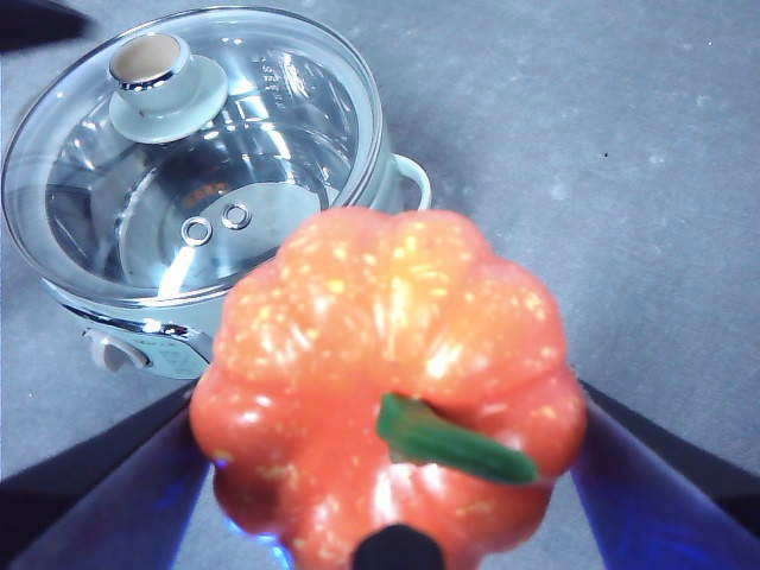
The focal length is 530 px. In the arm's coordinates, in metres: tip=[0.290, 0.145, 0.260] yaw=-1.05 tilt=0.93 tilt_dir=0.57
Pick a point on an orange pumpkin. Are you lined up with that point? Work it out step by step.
Orange pumpkin: pixel (392, 320)
Spot straight below the gripper: (388, 386)
Gap right in the picture ≈ 0.003 m
Gap up in the picture ≈ -0.004 m
Picture right, in the arm's axes = (cos(yaw), sin(yaw)) = (cos(-1.05), sin(-1.05)) = (0.498, -0.867)
Picture up, in the arm's axes = (-sin(yaw), cos(yaw)) = (0.867, 0.498)
Move = gap right * picture right + gap up * picture up = 0.003 * (0.498, -0.867) + (-0.004) * (0.867, 0.498) = (-0.002, -0.005) m
Target = tip + move = (0.290, 0.145) + (-0.002, -0.005) = (0.288, 0.140) m
Length of the move = sqrt((-0.002)^2 + (-0.005)^2) = 0.005 m
Lined up (within 0.02 m)? 0.005 < 0.02, so yes
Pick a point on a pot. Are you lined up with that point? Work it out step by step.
Pot: pixel (131, 340)
Spot straight below the gripper: (388, 386)
Gap right in the picture ≈ -0.158 m
Gap up in the picture ≈ 0.087 m
Picture right, in the arm's axes = (cos(yaw), sin(yaw)) = (cos(-1.05), sin(-1.05)) = (0.498, -0.867)
Picture up, in the arm's axes = (-sin(yaw), cos(yaw)) = (0.867, 0.498)
Move = gap right * picture right + gap up * picture up = -0.158 * (0.498, -0.867) + 0.087 * (0.867, 0.498) = (-0.003, 0.180) m
Target = tip + move = (0.290, 0.145) + (-0.003, 0.180) = (0.287, 0.325) m
Length of the move = sqrt((-0.003)^2 + 0.180^2) = 0.180 m
Lined up (within 0.02 m)? 0.180 >= 0.02, so no
